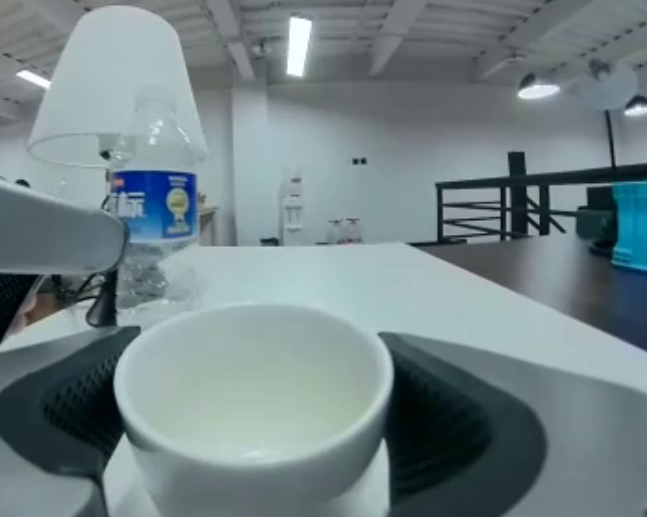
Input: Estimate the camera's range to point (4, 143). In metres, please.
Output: 2.73 metres
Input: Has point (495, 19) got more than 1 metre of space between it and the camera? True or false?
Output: True
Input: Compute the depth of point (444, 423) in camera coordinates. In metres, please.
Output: 0.09 metres
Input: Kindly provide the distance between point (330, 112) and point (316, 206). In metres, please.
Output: 1.35 metres
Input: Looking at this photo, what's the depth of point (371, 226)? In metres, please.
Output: 4.00 metres
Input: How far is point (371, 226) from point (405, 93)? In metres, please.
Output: 2.01 metres
